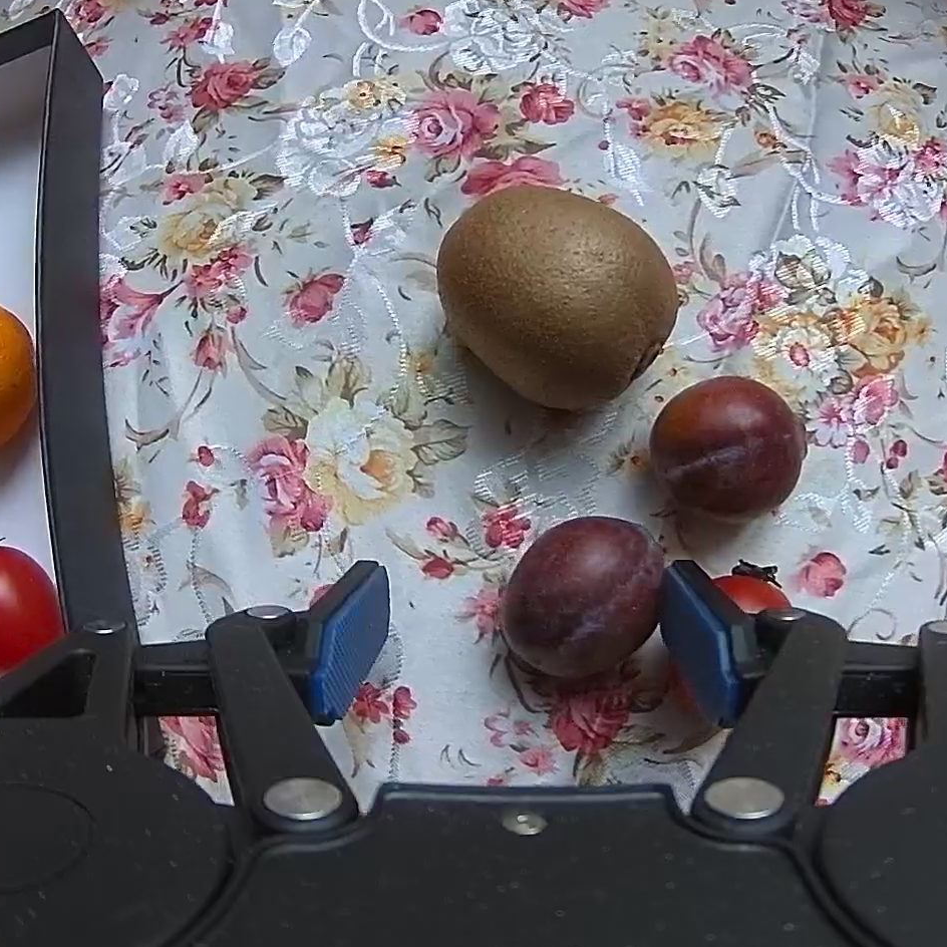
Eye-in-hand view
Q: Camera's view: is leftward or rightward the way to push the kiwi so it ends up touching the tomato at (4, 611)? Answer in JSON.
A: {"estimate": "leftward"}
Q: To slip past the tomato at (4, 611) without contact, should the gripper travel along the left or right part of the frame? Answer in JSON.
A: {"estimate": "right"}
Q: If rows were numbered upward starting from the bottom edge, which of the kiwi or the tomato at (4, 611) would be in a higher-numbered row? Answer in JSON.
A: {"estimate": "the kiwi"}
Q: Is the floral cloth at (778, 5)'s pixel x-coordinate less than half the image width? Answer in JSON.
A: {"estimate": "no"}
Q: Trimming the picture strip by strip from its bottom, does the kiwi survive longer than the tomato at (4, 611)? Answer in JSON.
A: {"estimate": "yes"}
